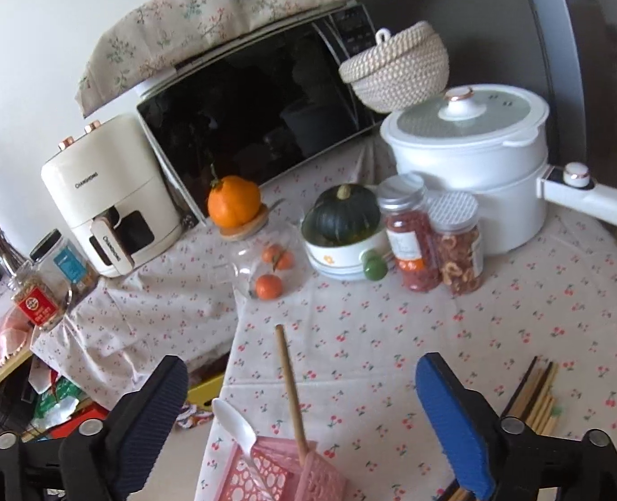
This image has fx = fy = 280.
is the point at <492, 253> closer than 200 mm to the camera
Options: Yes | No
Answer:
No
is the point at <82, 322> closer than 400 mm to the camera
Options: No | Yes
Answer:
No
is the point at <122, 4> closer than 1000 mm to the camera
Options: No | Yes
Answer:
Yes
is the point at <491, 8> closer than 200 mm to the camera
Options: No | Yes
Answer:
No
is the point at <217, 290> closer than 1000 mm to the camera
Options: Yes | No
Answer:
Yes
